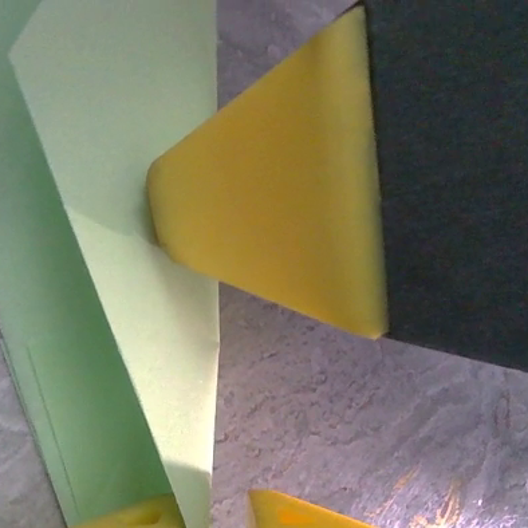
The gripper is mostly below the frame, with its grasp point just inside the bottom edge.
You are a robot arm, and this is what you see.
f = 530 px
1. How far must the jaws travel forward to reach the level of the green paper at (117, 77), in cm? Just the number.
3.0
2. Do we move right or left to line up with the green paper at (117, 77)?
left
